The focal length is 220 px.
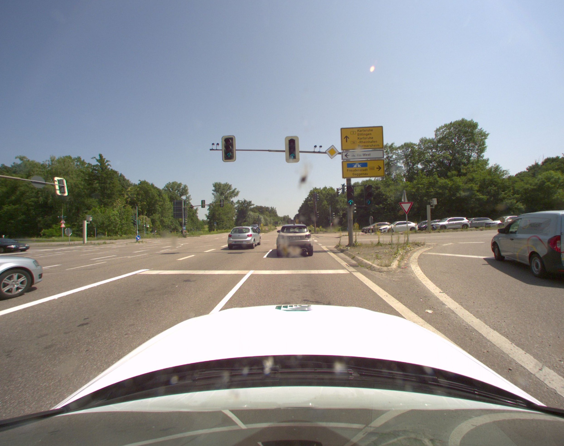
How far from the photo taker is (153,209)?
76393 mm

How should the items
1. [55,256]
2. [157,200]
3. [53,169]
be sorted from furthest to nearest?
[157,200] > [53,169] > [55,256]

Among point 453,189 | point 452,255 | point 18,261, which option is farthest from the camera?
point 453,189

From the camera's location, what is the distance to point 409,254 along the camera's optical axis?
31.7 ft

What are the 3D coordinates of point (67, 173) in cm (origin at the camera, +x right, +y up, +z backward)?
(-5591, 1279, -5973)

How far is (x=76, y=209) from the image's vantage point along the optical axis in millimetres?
68745

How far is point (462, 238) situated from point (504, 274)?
1239cm

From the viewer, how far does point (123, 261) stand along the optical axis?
1009 centimetres

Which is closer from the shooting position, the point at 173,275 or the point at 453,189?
the point at 173,275

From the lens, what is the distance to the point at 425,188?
45489mm

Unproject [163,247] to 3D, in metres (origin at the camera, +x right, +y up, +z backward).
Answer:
(-9.40, -1.96, -17.98)

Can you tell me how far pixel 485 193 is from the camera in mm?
39721

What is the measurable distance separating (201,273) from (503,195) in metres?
52.7

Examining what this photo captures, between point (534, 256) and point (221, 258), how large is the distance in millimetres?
10588

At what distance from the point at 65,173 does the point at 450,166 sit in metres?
96.4

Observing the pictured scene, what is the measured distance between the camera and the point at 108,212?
4884 centimetres

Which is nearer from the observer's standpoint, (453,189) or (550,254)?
(550,254)

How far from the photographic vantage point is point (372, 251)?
10339 mm

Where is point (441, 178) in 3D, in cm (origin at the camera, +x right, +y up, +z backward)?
(3175, 869, -4229)

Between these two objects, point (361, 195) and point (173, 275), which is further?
point (361, 195)

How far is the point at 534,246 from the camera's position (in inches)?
224

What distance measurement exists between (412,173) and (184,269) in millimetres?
68376

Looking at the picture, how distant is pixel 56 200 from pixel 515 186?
105195 mm
